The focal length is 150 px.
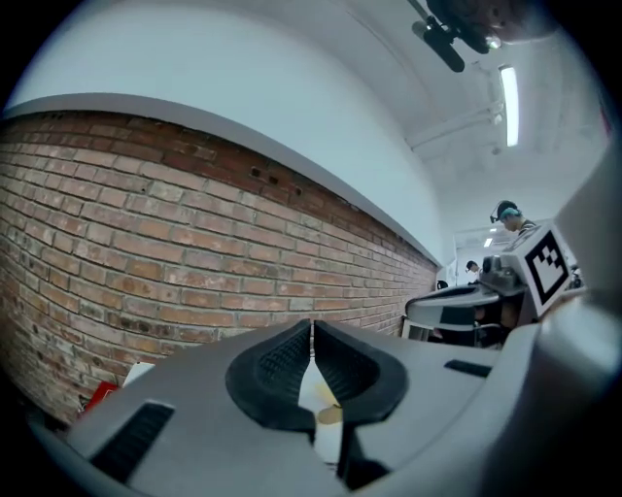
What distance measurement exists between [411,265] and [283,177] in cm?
153.4

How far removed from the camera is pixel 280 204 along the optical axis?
564mm

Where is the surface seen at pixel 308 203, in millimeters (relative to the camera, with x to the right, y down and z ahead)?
(-9, -206, 644)

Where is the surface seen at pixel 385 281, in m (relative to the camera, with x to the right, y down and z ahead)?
(0.552, 0.244, 1.008)

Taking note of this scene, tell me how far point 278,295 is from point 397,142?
1.794m

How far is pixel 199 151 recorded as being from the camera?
38.9 centimetres

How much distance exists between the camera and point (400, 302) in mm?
1184

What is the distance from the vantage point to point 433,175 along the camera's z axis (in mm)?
2232

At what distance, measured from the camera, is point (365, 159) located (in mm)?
734

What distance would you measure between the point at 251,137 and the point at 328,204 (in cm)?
44.9

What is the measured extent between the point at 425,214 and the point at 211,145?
203.2 cm

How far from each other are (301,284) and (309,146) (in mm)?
548

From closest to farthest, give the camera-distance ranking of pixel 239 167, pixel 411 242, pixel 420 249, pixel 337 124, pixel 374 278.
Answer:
pixel 239 167
pixel 337 124
pixel 374 278
pixel 411 242
pixel 420 249

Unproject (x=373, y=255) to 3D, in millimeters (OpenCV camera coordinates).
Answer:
(416, 44, 928)

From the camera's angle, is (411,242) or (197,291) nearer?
(197,291)

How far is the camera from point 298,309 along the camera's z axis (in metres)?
0.572

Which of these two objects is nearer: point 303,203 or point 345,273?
point 303,203

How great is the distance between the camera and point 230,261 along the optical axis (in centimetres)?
44.2

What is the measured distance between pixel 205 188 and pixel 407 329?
1.769 m

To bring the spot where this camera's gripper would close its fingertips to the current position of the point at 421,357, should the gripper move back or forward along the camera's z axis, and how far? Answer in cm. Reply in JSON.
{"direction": "back", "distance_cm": 6.5}

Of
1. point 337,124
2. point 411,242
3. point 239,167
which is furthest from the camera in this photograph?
point 411,242

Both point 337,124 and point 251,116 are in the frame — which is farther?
point 337,124

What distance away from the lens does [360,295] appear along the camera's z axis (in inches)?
32.09

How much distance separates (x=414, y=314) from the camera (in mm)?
141

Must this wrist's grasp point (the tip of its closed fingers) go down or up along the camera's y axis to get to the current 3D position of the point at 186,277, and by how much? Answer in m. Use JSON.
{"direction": "down", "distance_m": 0.031}

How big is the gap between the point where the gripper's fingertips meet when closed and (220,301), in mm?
434

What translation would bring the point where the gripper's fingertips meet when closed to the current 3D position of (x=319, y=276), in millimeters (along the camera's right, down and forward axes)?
(30, 67, 536)
